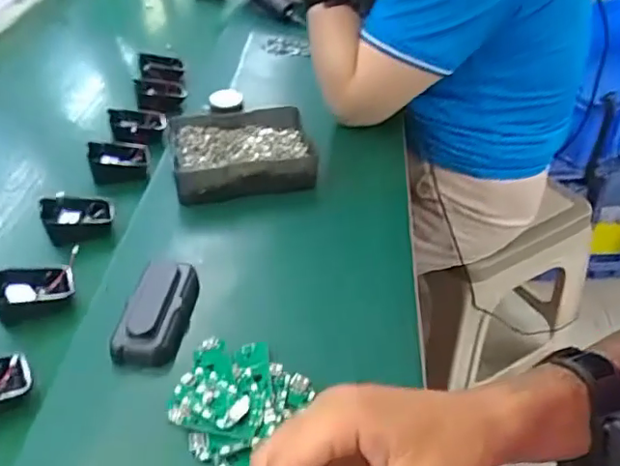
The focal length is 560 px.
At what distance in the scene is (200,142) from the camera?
664 millimetres

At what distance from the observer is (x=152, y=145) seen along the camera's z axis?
72.3cm

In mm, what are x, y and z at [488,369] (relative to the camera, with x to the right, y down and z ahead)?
(410, 314, 1283)

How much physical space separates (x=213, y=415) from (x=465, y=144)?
537 mm

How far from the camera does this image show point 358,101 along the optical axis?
2.278ft

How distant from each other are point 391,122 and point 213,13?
2.588ft

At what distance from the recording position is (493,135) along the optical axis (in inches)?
30.43

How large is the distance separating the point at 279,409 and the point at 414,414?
0.184 metres

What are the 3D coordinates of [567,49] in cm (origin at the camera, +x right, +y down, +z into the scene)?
(32.9, -23.4, 71.4)

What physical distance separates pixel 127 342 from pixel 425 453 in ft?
0.921

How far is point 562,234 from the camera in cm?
96.3

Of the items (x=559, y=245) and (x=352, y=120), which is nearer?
(x=352, y=120)

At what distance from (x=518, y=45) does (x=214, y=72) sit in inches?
28.40

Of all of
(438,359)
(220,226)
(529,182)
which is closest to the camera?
(220,226)

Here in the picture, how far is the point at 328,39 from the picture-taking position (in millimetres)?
697

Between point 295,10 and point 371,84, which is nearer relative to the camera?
point 371,84

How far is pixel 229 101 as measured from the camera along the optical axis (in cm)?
72.1

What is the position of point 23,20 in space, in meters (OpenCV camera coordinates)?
(-0.571, -0.423, 1.114)

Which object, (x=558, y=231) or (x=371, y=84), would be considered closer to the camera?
(x=371, y=84)

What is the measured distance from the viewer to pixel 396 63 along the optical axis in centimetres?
66.7

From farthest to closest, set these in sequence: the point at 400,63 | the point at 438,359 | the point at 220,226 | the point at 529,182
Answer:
1. the point at 438,359
2. the point at 529,182
3. the point at 400,63
4. the point at 220,226

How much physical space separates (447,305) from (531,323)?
424 millimetres

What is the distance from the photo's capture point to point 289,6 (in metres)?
1.016
